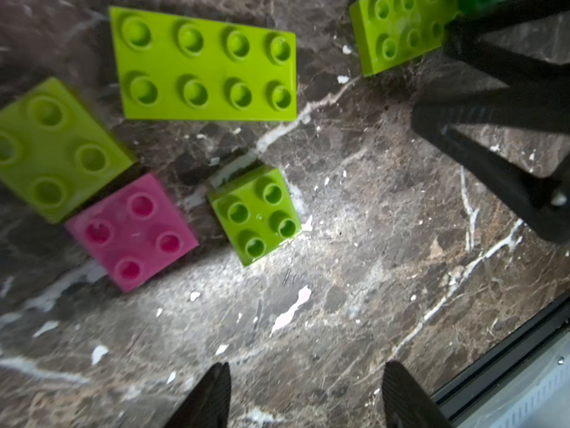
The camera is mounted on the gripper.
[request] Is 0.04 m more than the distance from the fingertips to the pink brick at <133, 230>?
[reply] No.
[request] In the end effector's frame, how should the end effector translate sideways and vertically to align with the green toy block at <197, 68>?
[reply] Left by 0.038 m, up by 0.087 m.
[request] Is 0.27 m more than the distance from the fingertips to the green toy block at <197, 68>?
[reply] Yes.
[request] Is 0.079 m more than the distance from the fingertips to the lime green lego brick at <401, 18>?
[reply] No.
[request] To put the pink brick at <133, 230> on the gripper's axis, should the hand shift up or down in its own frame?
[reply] Up.
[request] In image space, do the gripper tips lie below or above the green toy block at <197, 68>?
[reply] Below.
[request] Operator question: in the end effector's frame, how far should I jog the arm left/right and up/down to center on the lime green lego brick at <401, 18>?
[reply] Right by 0.049 m, up by 0.107 m.
